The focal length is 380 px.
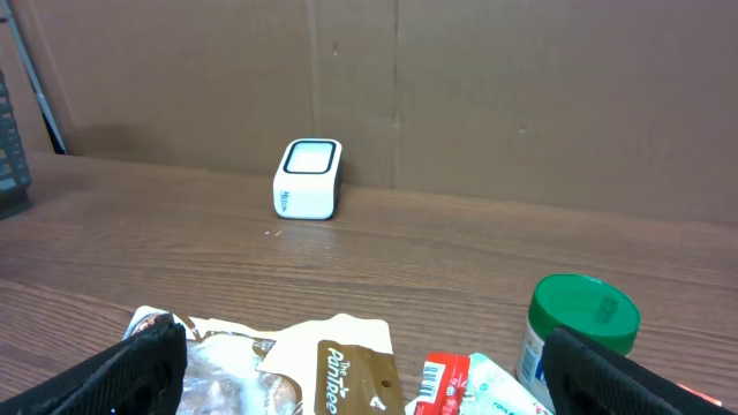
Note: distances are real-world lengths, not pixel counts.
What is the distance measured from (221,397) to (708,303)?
1.509ft

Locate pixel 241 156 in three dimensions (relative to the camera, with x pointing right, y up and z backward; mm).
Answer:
(-245, 98, -737)

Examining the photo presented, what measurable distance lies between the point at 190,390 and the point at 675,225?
0.618 m

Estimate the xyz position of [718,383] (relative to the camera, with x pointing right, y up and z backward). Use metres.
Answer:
(0.274, -0.138, -0.288)

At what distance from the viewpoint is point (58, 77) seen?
0.822 metres

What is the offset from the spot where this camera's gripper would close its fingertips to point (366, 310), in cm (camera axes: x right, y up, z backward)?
(0.1, -6.9, -27.7)

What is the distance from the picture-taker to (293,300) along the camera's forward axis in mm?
389

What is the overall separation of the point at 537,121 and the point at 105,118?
0.876 metres

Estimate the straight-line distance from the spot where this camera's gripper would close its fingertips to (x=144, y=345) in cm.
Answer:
5.0

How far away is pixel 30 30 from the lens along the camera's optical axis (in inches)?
31.26

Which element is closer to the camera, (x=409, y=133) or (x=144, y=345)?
(x=144, y=345)

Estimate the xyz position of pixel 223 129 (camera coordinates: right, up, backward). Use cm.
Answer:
(-27.7, 14.8, -72.5)

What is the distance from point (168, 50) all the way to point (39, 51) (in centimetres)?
36.3

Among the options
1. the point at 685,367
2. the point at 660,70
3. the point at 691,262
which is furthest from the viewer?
the point at 660,70

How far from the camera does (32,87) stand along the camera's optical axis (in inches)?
34.60

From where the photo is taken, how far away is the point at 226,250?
0.479 meters

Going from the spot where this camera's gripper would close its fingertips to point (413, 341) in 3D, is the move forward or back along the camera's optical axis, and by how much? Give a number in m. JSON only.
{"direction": "forward", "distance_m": 0.239}

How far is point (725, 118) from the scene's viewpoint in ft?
1.522

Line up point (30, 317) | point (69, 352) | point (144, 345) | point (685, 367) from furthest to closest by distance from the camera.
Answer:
point (30, 317) → point (69, 352) → point (685, 367) → point (144, 345)

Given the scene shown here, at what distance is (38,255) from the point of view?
0.477 m

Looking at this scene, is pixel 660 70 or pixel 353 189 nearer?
pixel 660 70

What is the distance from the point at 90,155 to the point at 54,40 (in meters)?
0.250

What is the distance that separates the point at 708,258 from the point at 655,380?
51.7 centimetres

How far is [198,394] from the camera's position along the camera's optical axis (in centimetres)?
27.2

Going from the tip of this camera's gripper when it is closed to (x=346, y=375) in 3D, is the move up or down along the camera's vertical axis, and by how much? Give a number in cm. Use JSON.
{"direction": "down", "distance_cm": 9.1}

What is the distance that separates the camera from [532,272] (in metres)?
0.422
